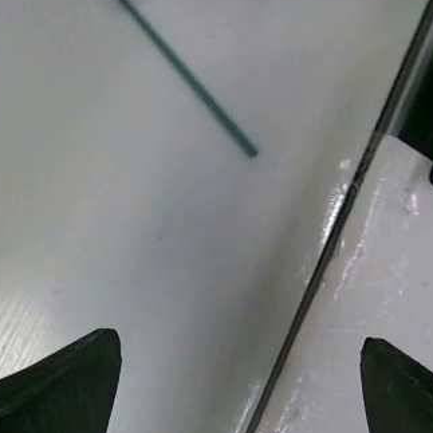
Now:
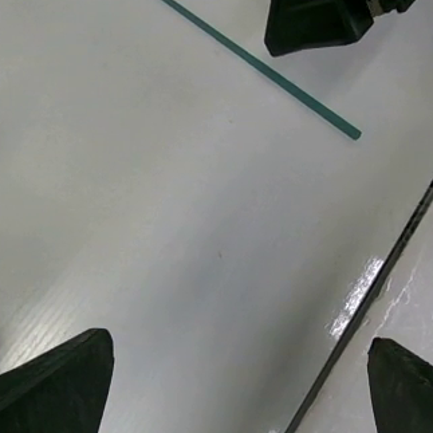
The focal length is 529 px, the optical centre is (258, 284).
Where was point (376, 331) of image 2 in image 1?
[335, 294]
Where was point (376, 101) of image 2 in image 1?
[306, 44]
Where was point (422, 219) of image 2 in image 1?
[370, 167]
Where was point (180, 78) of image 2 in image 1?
[85, 47]
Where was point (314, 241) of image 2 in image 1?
[259, 208]
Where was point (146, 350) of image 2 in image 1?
hidden
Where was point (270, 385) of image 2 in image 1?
[232, 365]
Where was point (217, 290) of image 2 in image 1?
[162, 275]
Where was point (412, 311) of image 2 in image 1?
[371, 266]
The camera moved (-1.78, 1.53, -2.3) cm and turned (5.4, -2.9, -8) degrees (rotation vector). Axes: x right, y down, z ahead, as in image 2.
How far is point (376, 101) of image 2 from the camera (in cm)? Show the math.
Same point in image 1: (306, 44)
Lens distortion: small
With the camera's turn undone = (306, 44) rotated by (-5.4, 2.9, 8) degrees = (359, 111)
Parallax in x = 359 − 376 = -17 px
Pixels from centre = 359 − 258 = 101 px
Depth = (focal length × move right − pixels from centre × move ahead) / parallax = (529 × (-1.78) − 101 × (-2.3)) / (-17) = (-941.62 − (-232.3)) / (-17) = -709.32 / (-17) = 41.7 cm
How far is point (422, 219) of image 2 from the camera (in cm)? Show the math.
Same point in image 1: (370, 167)
Lens distortion: small
With the camera's turn undone = (370, 167) rotated by (-5.4, 2.9, 8) degrees = (408, 236)
Parallax in y = 236 − 219 = 17 px
Pixels from centre = 236 − 284 = -48 px
Depth = (focal length × move down − pixels from centre × move ahead) / parallax = (529 × 1.53 − (-48) × (-2.3)) / 17 = (809.37 − 110.4) / 17 = 698.97 / 17 = 41.1 cm
